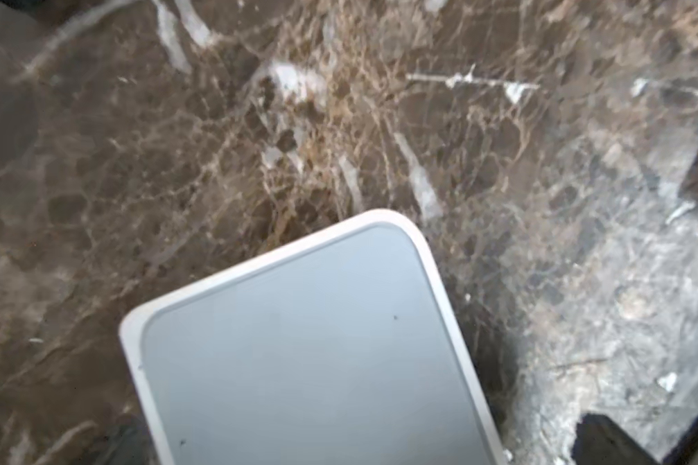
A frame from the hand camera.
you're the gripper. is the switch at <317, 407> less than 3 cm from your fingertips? yep
